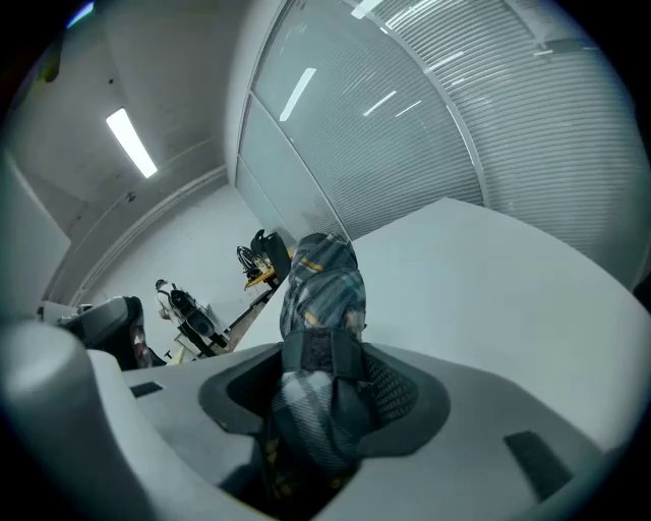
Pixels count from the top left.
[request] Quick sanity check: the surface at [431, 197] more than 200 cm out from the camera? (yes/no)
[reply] no
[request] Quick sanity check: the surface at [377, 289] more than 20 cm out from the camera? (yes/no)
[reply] yes
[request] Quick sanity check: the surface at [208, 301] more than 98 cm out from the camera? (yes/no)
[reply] yes
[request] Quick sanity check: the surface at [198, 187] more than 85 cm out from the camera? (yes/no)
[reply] yes
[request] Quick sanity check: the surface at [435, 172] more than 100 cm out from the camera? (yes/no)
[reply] no
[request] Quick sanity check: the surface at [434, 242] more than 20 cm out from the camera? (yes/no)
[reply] yes
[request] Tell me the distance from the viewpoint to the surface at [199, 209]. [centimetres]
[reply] about 228 cm
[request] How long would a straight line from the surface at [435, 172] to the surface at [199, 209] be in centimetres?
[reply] about 337 cm
